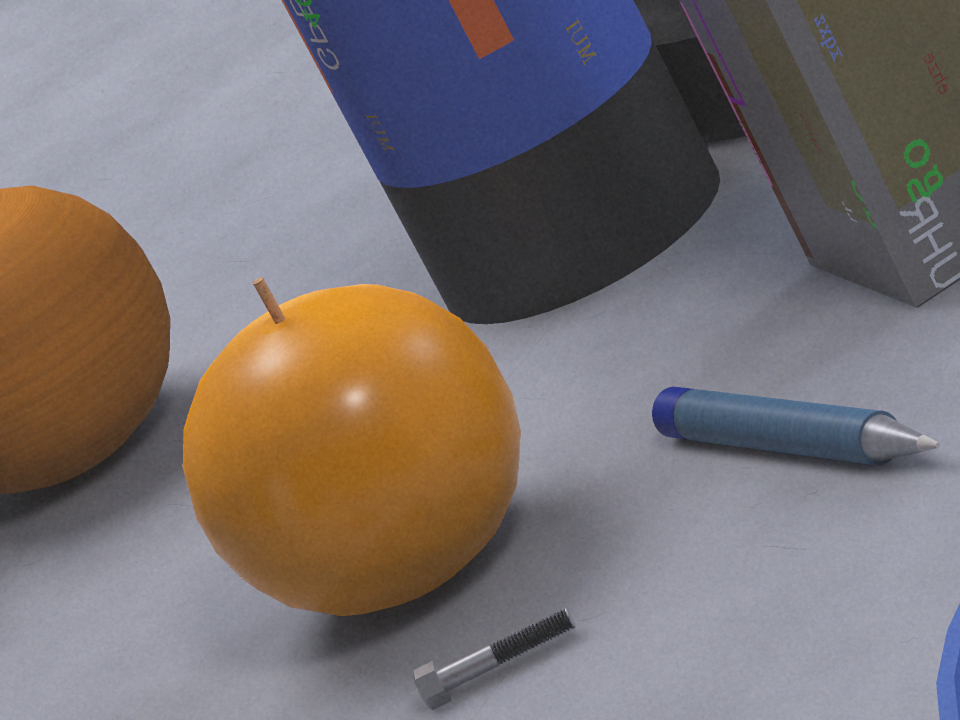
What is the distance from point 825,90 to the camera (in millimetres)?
845

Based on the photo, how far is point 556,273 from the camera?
958 millimetres

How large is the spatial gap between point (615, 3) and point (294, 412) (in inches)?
7.16

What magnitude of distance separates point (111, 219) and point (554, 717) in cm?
27.5

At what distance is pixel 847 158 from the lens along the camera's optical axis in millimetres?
850

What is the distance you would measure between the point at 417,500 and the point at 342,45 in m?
0.163

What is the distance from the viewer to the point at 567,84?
0.944 meters

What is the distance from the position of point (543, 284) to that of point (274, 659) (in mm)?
142

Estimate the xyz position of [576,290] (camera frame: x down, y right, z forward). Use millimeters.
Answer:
(-17, 23, 959)

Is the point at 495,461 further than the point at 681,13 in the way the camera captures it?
No

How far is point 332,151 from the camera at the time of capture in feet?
3.771

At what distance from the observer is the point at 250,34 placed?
1.295 m

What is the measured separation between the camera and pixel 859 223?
864 mm

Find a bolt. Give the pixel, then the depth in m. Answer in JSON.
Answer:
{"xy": [486, 658], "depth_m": 0.801}

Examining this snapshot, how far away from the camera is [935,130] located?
856 millimetres

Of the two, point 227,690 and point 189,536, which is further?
point 189,536

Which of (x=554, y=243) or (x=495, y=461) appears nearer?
(x=495, y=461)

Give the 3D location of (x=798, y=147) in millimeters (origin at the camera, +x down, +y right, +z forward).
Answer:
(-47, 70, 871)
